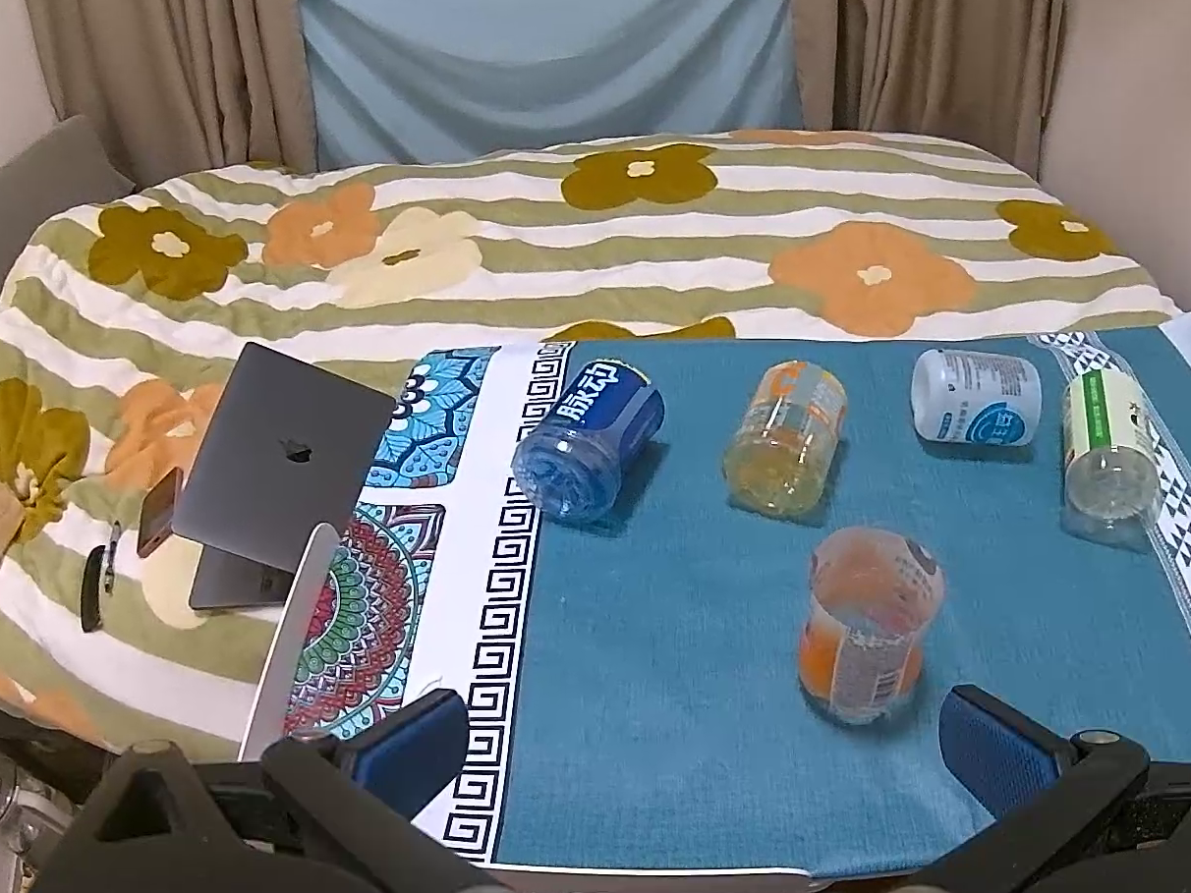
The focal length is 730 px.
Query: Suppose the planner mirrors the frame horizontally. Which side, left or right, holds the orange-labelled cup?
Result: left
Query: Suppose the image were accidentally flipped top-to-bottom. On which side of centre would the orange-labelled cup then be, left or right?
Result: right
